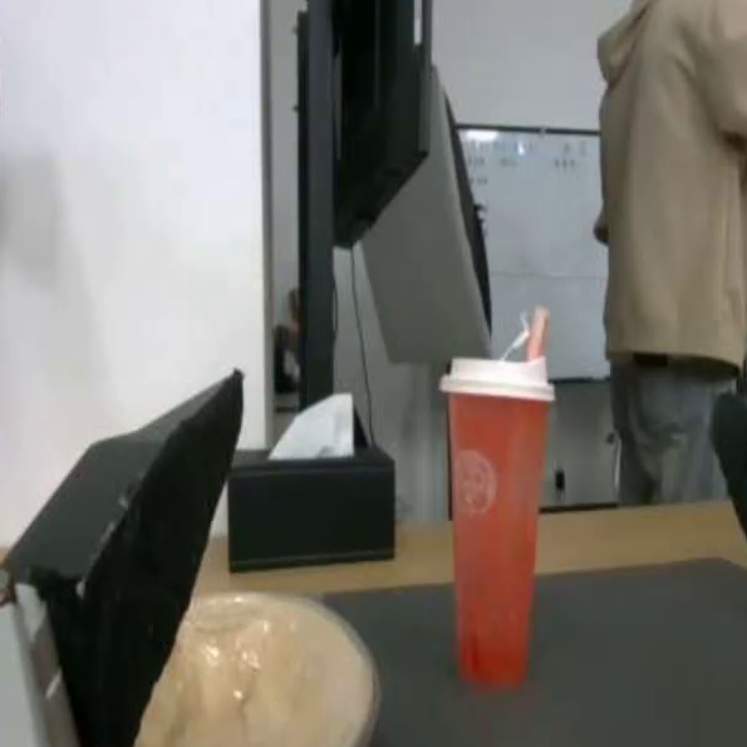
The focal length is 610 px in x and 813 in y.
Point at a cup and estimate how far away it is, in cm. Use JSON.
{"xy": [497, 524], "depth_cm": 45.3}
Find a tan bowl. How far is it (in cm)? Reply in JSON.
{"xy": [255, 711], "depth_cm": 38.4}
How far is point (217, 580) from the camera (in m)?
0.67
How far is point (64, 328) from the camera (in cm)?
79.4
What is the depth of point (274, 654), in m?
0.41
